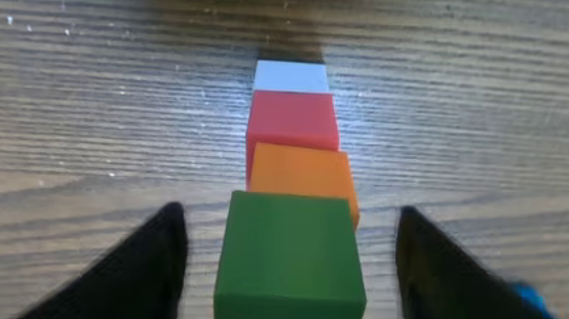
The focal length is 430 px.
**Question:** Would a line sliding down from the top of the photo reach the orange cube at [297, 171] before the red cube at [292, 117]?
**Answer:** no

**Question:** Does a band rising from the image's bottom edge touch the green cube at [288, 286] before it touches the orange cube at [297, 171]?
**Answer:** yes

**Question:** If a point cloud filter discards everything beyond a cutoff distance, which of the red cube at [292, 117] or the green cube at [288, 286] could survive while the other is cut?
**Answer:** the green cube

